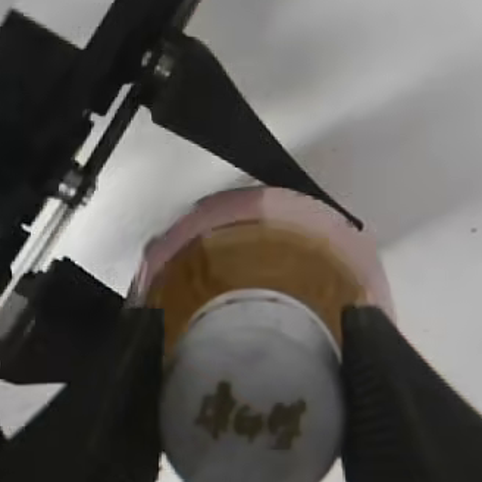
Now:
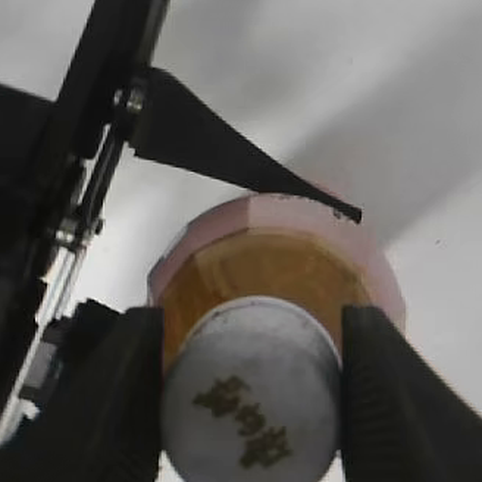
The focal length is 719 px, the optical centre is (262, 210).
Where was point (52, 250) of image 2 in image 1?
[46, 200]
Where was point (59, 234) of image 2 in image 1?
[62, 186]
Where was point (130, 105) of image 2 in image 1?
[158, 69]
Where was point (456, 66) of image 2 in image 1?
[470, 99]
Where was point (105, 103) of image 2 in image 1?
[130, 62]
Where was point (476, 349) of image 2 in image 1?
hidden
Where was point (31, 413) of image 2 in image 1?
out of view
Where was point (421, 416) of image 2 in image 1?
on the gripper
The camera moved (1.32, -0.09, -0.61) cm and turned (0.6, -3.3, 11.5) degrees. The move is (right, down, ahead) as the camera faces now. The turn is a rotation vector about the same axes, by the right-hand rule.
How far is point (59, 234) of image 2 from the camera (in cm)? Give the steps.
Match in image 1: (62, 186)
Lens distortion: small
Without the rotation = (62, 186) rotated by (-0.6, 3.3, -11.5) degrees = (106, 229)
Shift in x = 106 - 59 = 47 px
Pixels from centre = 106 - 262 = -156 px
Depth = (focal length · move right - pixels from centre · move ahead) / shift = (719 · 1.32 - (-156) · (-0.61)) / 47 = (949.08 - 95.16) / 47 = 853.92 / 47 = 18.2 cm
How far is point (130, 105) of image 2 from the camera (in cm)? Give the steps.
Match in image 1: (158, 69)
Lens distortion: small
Without the rotation = (158, 69) rotated by (-0.6, 3.3, -11.5) degrees = (175, 97)
Shift in x = 175 - 130 = 45 px
Pixels from centre = 175 - 262 = -87 px
Depth = (focal length · move right - pixels from centre · move ahead) / shift = (719 · 1.32 - (-87) · (-0.61)) / 45 = (949.08 - 53.07) / 45 = 896.01 / 45 = 19.9 cm
